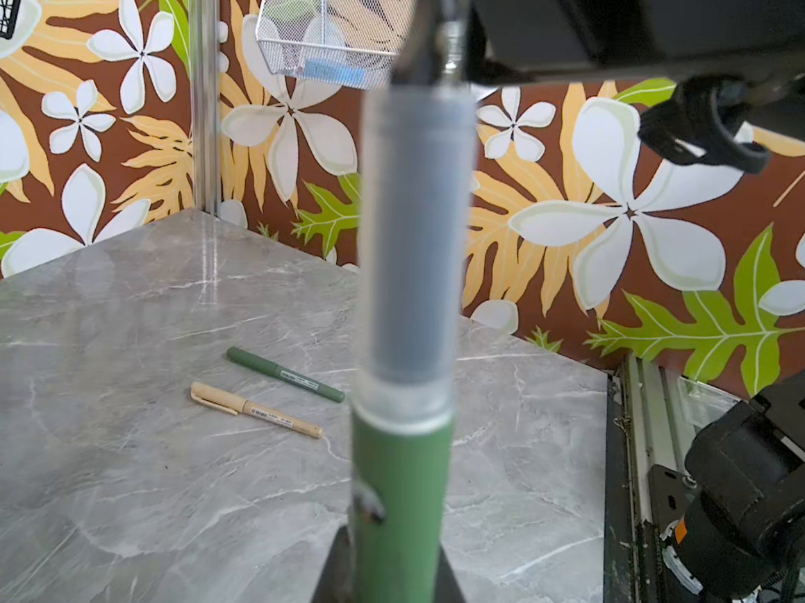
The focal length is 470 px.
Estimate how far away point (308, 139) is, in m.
0.73
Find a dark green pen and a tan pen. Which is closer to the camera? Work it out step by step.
Dark green pen: pixel (244, 358), depth ≈ 51.1 cm
Tan pen: pixel (207, 395), depth ≈ 45.6 cm
Depths: 45.6 < 51.1
Closer to the camera: tan pen
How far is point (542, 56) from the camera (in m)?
0.09
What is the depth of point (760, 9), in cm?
6.2
